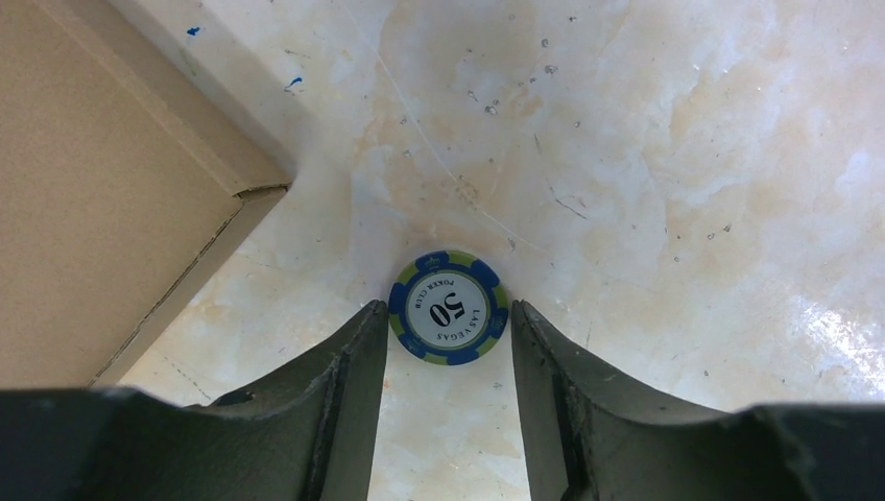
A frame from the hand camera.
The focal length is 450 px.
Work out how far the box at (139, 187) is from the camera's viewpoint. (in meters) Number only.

0.146

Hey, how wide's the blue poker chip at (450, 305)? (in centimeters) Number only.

3.9

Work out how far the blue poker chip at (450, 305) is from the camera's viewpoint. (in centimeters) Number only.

14.9

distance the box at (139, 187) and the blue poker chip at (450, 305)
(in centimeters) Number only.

10.9

